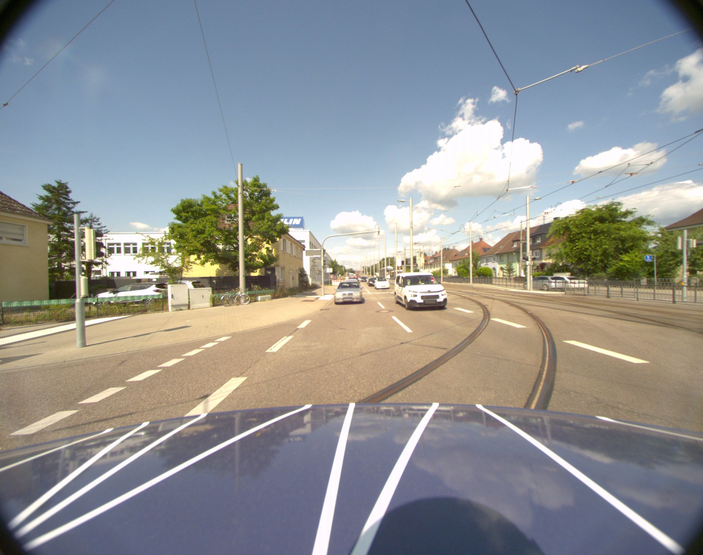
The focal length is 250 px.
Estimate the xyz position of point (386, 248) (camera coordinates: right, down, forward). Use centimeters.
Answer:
(625, -592, 4638)

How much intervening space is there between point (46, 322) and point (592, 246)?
4426 cm

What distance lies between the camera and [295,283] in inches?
1155

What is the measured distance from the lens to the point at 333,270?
153 ft

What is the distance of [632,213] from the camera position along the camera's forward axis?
28.5 m

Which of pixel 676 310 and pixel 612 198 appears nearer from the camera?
pixel 676 310

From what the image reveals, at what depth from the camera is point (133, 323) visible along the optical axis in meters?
10.4

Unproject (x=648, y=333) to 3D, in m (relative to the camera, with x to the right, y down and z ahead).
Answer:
(7.54, 1.35, 6.30)

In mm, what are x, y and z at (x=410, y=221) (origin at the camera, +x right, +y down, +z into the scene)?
(5402, -5546, 23228)

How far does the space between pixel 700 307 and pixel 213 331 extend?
19.4m

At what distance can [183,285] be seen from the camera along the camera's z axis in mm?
15209

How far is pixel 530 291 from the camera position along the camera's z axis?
68.7 ft

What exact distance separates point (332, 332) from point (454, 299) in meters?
10.3

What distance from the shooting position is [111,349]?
264 inches

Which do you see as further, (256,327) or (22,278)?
(22,278)

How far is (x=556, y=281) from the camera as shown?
20.2 m

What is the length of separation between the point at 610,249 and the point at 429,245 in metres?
18.9

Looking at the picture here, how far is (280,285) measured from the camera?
899 inches

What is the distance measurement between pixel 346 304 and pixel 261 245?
355 inches

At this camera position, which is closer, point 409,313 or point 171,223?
point 409,313

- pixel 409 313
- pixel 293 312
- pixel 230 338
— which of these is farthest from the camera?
pixel 293 312

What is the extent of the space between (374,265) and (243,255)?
5516cm

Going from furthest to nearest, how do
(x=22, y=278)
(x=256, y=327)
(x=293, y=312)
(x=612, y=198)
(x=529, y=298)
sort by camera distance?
(x=612, y=198) > (x=22, y=278) > (x=529, y=298) > (x=293, y=312) > (x=256, y=327)
